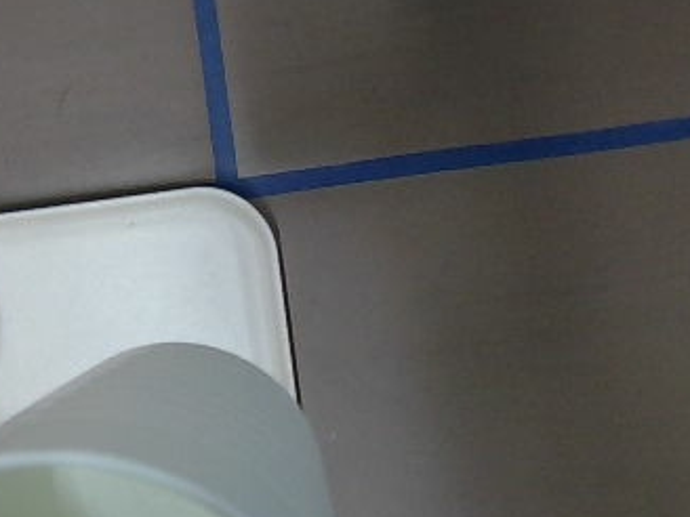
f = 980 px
> Compute the depth of pixel (x=36, y=9) in camera coordinates. In centimeters, please. Round it. Tell me briefly.
43 cm, roughly.
> Pixel (x=548, y=423) is how far from the camera? In centimeters, please. Round it. Answer in a sentence.
I'd say 48 cm.
> Compute the depth of pixel (x=192, y=312) in camera coordinates. In centimeters, please. Round it. Tell me briefly.
46 cm or so.
> How far off is pixel (x=419, y=499) from whoever took this picture? In centimeters, please. Round it. Tell me briefly.
Estimated at 49 cm.
> Estimate, in the real 3D scene, the distance from pixel (x=133, y=339) to pixel (x=125, y=499). In centimeters, please. Round it. Tell me briefly.
Looks like 26 cm.
> Okay, pixel (x=251, y=318) versus pixel (x=125, y=499): which one's closer to the camera? Answer in a sentence.
Pixel (x=125, y=499) sits closer.
> Let me check the distance from pixel (x=251, y=318) to pixel (x=419, y=499). In centimeters, please. Round it. Tell me briefly.
About 12 cm.
> Camera-to-pixel (x=133, y=339) range? In centimeters, please. Round it. Tell me briefly.
About 46 cm from the camera.
